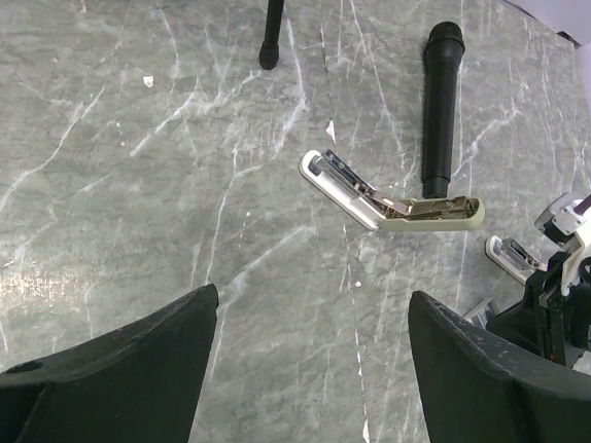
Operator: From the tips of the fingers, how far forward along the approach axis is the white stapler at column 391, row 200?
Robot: 8.0 in
